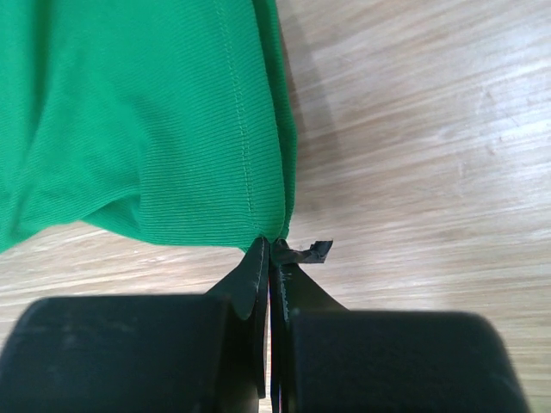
Query: distance camera point <389, 244>
Result: It's about 16.2 cm away.
Query: distance camera point <536, 250>
Result: It's about 14.1 cm away.
Query: distance camera point <306, 15>
Result: It's about 13.5 cm away.
Query: distance camera point <59, 151>
Result: It's about 19.8 cm away.
Query: distance camera point <93, 213>
Result: It's about 20.5 cm away.
